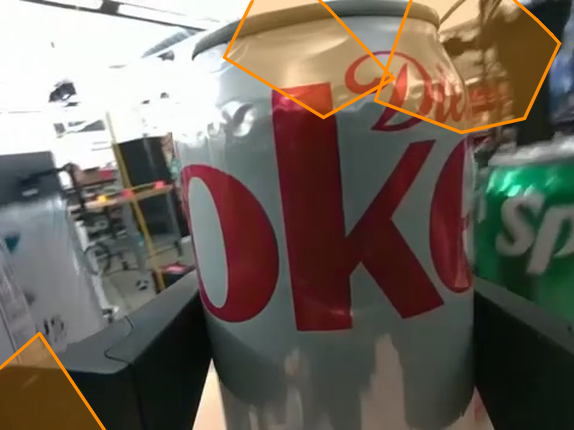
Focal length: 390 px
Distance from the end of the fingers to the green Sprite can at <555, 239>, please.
About 14.3 centimeters straight-line.
